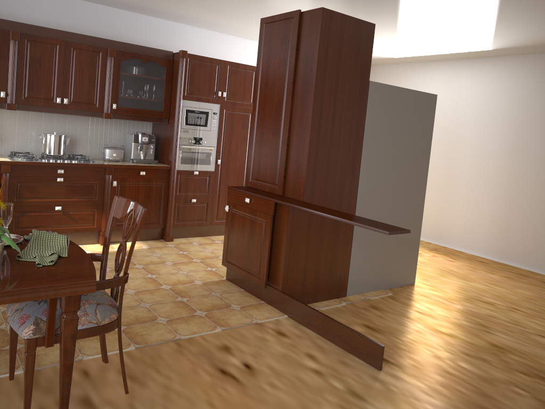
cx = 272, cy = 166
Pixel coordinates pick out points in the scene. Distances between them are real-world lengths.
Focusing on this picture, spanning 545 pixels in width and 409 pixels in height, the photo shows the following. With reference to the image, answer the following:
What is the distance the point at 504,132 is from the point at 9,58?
534 centimetres

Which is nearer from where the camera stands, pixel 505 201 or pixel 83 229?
pixel 83 229

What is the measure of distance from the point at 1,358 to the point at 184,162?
2.96 m

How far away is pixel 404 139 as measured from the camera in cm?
405

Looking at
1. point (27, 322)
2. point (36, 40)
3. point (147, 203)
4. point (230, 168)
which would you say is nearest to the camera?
point (27, 322)

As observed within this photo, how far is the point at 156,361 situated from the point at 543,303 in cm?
344

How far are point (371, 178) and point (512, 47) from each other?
8.65 ft

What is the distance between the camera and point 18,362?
2385 mm

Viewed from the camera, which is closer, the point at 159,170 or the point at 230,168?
the point at 159,170

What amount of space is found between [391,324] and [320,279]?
61cm

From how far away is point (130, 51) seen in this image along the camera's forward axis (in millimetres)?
4788

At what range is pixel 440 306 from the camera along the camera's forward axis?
3843 millimetres

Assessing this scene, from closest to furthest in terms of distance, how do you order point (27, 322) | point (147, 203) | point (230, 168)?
1. point (27, 322)
2. point (147, 203)
3. point (230, 168)

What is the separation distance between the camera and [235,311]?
331cm

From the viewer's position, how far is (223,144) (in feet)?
17.8

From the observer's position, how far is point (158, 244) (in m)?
4.90

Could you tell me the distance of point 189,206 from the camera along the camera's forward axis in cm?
525

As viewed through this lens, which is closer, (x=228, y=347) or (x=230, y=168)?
(x=228, y=347)

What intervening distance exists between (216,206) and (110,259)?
151cm

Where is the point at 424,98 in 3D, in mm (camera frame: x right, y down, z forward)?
(1347, -605, 4155)

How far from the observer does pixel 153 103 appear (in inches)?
196

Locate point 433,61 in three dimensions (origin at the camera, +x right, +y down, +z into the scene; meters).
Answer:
(2.21, -1.44, 6.45)

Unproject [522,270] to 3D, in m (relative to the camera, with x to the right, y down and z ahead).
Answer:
(2.82, 1.17, 5.30)
